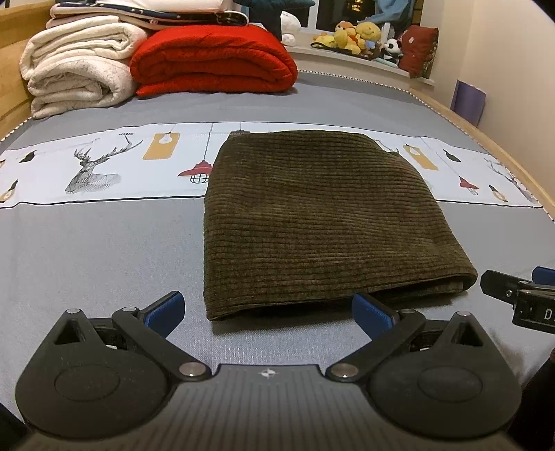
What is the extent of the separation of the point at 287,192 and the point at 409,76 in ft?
4.982

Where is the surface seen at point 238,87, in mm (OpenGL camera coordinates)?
(-110, 503, -794)

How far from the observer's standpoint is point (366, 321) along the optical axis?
0.120 meters

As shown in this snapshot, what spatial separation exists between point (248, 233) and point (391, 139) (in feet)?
1.891

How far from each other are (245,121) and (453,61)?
1515 mm

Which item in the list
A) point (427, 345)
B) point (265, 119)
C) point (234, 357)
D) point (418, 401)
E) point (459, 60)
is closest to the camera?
point (418, 401)

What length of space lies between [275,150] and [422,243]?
0.729ft

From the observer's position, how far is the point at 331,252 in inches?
9.62

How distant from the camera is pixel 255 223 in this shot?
25.2 centimetres

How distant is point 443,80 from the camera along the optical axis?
114.6 centimetres

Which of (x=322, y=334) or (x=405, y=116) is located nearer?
(x=322, y=334)

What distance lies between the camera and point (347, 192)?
31.6 centimetres

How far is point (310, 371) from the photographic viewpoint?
0.062m

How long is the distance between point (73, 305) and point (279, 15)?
1.120 metres

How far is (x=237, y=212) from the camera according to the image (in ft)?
0.847

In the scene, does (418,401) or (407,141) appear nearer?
(418,401)

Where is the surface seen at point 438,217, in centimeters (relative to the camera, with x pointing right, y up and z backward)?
(23.3, 2.2, -30.4)

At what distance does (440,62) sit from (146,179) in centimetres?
172.5

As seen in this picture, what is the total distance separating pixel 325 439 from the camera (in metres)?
0.039

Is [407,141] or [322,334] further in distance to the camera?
[407,141]

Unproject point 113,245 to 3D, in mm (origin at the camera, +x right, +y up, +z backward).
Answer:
(-203, -16, -291)

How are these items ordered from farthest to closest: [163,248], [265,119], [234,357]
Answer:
[265,119] > [163,248] > [234,357]

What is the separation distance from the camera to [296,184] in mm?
307
